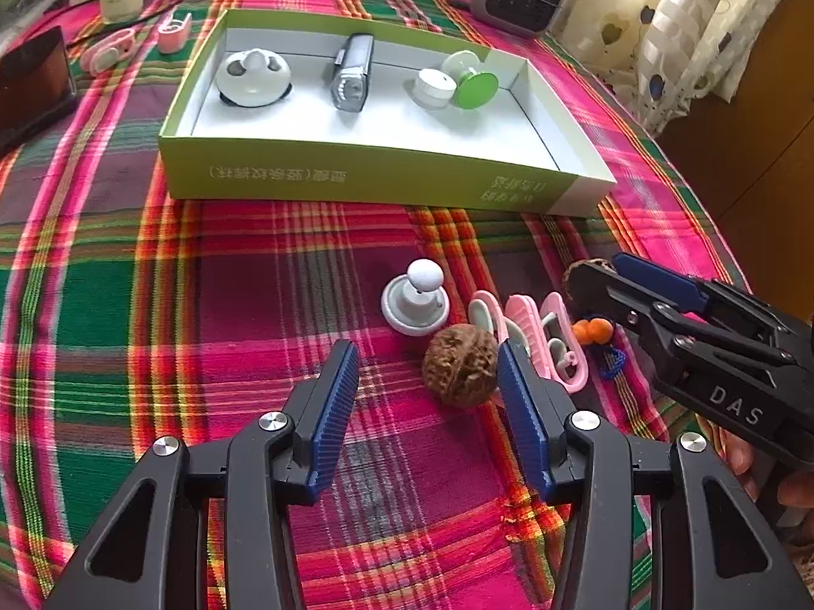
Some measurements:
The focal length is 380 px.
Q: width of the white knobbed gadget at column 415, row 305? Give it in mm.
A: 25 millimeters wide.
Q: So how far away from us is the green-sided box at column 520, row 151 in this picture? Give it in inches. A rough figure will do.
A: About 10 inches.
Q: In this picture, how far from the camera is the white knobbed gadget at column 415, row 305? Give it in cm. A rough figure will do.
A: Somewhere near 14 centimeters.
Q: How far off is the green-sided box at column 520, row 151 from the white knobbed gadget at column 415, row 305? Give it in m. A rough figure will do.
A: I get 0.16 meters.
